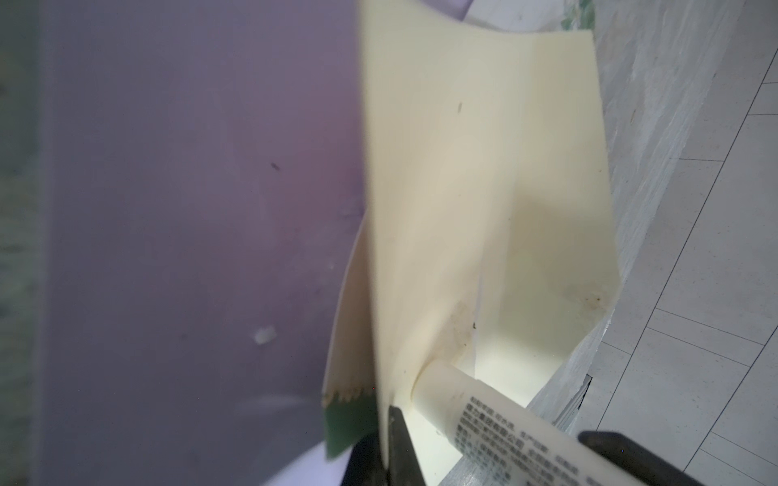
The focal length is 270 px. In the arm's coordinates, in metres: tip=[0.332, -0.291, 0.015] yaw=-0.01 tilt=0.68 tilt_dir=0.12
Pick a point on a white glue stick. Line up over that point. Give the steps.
White glue stick: at (522, 451)
Where the gripper would land: (368, 410)
Gap right in the picture: about 0.028 m
Gap up in the picture: about -0.001 m
Picture right, in the arm's axes = (cos(yaw), sin(yaw)) = (cos(-0.01), sin(-0.01)) = (1.000, -0.010)
Picture up, in the arm's axes = (-sin(yaw), cos(yaw)) = (0.010, 1.000)
Move = gap right * picture right + gap up * picture up = 0.028 * (1.000, -0.010) + (-0.001) * (0.010, 1.000) = (0.028, -0.001) m
Goal = tip + move = (0.332, -0.291) + (0.028, -0.001) = (0.360, -0.292) m
Distance to move = sqrt(0.028^2 + (-0.001)^2) = 0.028 m
Lined up already (within 0.02 m)? 0.028 >= 0.02, so no
